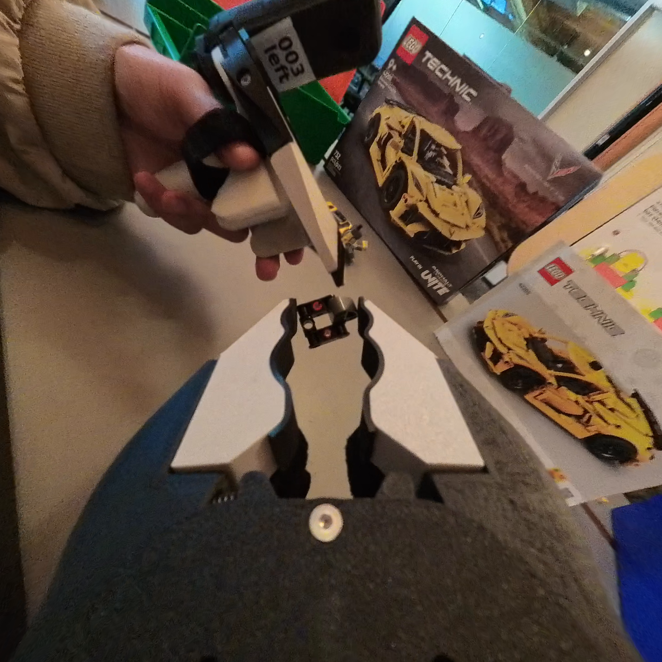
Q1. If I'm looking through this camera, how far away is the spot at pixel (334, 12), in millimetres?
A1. approximately 164 millimetres

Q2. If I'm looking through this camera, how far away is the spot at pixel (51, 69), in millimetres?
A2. approximately 157 millimetres

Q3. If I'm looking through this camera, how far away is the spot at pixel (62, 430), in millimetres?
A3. approximately 141 millimetres

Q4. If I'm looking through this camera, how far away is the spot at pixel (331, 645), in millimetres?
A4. approximately 37 millimetres

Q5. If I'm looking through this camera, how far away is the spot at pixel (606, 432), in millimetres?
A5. approximately 319 millimetres

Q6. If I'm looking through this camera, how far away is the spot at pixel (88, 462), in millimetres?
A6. approximately 140 millimetres

